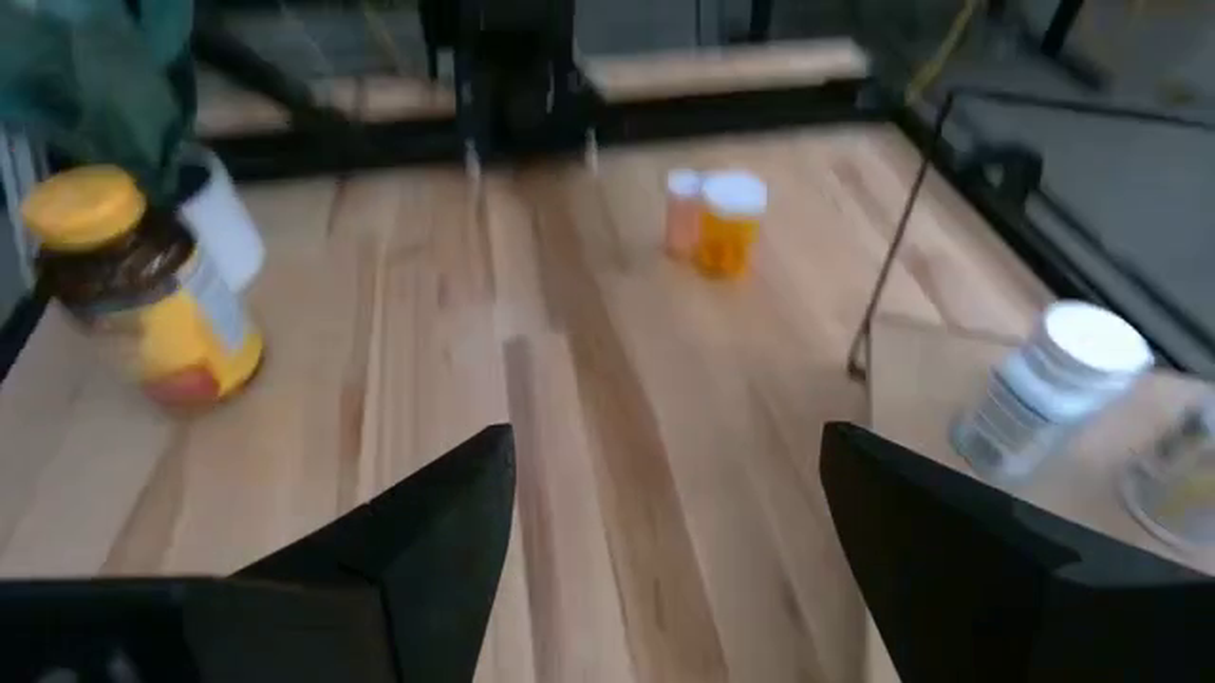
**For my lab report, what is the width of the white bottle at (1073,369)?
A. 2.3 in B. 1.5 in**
B

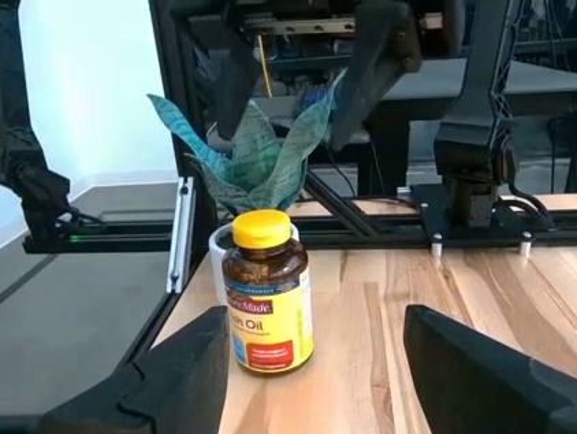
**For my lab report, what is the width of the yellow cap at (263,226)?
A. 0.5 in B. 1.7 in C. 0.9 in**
B

